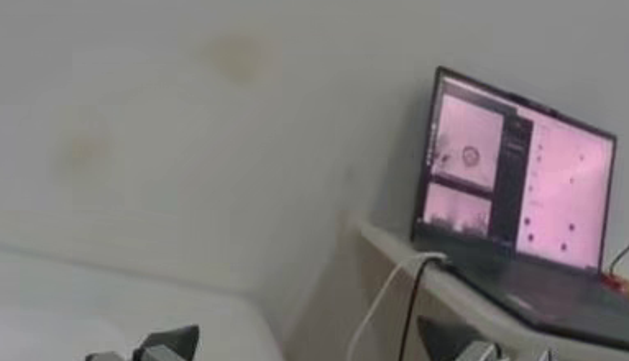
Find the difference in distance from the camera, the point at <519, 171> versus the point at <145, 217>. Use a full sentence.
How much farther the point at <519, 171> is than the point at <145, 217> from the camera: 118 mm.

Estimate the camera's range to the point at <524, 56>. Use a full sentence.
Judging by eye, the point at <524, 56> is 880 mm from the camera.

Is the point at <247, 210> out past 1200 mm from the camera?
No

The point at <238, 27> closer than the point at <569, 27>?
Yes

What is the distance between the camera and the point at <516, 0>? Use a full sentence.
The point at <516, 0> lies at roughly 855 mm from the camera.

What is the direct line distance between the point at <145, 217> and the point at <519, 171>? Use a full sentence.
The vector from the point at <145, 217> to the point at <519, 171> has a length of 554 mm.

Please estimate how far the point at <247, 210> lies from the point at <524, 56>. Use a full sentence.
distance from the point at <247, 210> to the point at <524, 56> is roughly 502 mm

